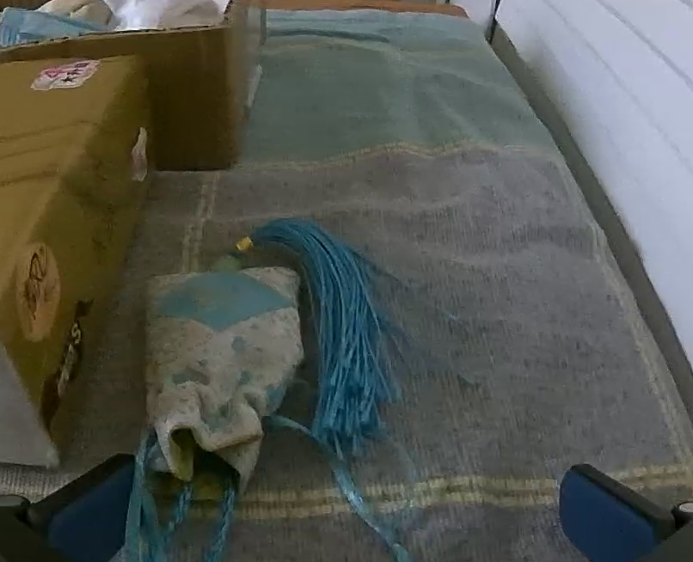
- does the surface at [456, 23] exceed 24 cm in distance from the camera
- Yes.
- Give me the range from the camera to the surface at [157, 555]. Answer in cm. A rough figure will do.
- 13 cm.
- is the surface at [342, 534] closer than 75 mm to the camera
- No.
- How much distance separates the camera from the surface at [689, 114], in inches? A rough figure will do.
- 8 in.
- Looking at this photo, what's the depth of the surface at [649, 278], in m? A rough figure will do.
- 0.23 m.
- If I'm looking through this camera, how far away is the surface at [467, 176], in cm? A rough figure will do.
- 25 cm.
